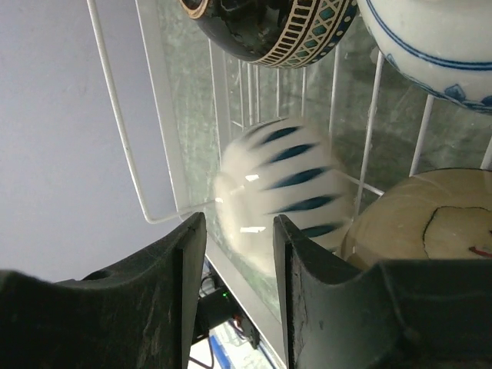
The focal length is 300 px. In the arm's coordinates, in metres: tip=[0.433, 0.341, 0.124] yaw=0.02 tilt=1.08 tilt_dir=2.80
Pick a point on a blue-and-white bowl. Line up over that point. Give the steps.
Blue-and-white bowl: at (280, 169)
Spot straight below the gripper: (301, 196)
Gap right in the image: about -0.013 m
Gap up in the image: about 0.012 m
Image right, in the arm's axes = (cos(yaw), sin(yaw)) = (cos(0.02), sin(0.02)) = (1.000, 0.020)
Image up, in the arm's axes = (-sin(yaw), cos(yaw)) = (-0.020, 1.000)
Move = gap right * image right + gap up * image up = -0.013 * (1.000, 0.020) + 0.012 * (-0.020, 1.000) = (-0.013, 0.012) m
Goal = tip + move = (0.433, 0.341) + (-0.013, 0.012) = (0.420, 0.353) m
Distance to move = sqrt((-0.013)^2 + 0.012^2) = 0.018 m
Lined up to begin with (within 0.02 m)? 0.018 < 0.02, so yes
